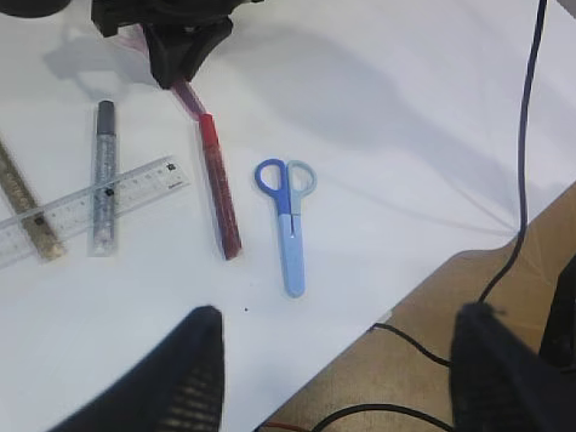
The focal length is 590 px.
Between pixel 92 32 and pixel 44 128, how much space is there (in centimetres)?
10.7

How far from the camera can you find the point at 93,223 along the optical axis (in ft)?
1.410

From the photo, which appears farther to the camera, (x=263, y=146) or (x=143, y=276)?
(x=263, y=146)

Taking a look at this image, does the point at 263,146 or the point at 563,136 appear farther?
the point at 563,136

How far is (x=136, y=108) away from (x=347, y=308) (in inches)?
9.21

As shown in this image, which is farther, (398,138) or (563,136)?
(563,136)

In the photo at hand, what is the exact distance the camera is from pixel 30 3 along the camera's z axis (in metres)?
0.493

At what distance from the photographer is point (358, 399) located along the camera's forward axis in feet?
4.179

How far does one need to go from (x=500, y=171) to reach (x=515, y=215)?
49mm

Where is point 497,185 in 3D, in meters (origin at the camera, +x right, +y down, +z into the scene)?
(0.208, -0.030, 0.579)

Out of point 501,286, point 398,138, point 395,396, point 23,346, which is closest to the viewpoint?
point 23,346

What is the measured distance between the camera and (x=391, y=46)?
0.626 meters

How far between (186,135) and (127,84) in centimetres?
6.5

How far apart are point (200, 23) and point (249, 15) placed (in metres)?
0.150

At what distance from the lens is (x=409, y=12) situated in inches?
26.16

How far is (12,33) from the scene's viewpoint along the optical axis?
0.490m

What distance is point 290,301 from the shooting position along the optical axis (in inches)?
17.88

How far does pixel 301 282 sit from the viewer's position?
45.8cm

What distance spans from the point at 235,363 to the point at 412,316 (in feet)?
3.459

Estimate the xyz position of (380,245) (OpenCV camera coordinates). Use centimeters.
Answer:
(7.8, 2.5, 50.2)

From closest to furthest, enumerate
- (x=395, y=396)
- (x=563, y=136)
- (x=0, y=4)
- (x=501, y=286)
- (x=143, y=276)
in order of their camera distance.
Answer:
(x=143, y=276) → (x=0, y=4) → (x=563, y=136) → (x=395, y=396) → (x=501, y=286)

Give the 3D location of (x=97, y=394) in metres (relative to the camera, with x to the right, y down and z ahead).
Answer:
(-0.117, 0.110, 0.386)

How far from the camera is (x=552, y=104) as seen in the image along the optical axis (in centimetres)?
66.8
